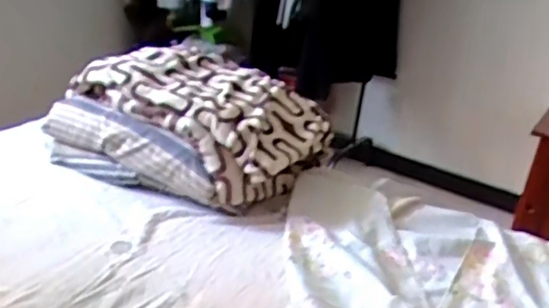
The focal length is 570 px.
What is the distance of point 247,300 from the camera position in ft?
3.328

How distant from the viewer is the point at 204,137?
1291 millimetres

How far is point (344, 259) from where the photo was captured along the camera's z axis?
1.145 m

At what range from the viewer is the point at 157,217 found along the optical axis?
1.239 m

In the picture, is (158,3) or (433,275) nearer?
(433,275)

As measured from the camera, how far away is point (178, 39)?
269.2cm

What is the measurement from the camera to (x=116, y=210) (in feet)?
4.133

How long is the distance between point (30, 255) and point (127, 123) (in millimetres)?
420

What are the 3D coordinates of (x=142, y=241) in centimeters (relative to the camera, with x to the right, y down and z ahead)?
(-27.5, 18.2, 117.9)

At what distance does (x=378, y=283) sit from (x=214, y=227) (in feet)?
1.305

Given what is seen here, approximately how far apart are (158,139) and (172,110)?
7.8 centimetres

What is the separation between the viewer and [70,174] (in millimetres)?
1432

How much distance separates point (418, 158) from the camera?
2446mm

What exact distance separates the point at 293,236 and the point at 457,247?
0.365m

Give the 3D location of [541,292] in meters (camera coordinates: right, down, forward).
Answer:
(0.522, 0.270, 1.107)

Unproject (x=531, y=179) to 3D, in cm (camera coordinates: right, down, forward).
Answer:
(77.7, 7.8, 171.1)

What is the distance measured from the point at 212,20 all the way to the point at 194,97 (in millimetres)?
1173

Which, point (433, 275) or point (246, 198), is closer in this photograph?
point (433, 275)

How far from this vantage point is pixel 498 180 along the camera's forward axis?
7.322 ft

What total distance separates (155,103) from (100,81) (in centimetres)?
19.7

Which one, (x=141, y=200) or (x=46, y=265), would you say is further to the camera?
(x=141, y=200)

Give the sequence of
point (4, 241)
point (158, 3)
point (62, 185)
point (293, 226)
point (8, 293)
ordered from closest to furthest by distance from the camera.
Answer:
point (8, 293) → point (4, 241) → point (293, 226) → point (62, 185) → point (158, 3)

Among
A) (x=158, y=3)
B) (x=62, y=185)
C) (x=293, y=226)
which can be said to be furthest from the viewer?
(x=158, y=3)
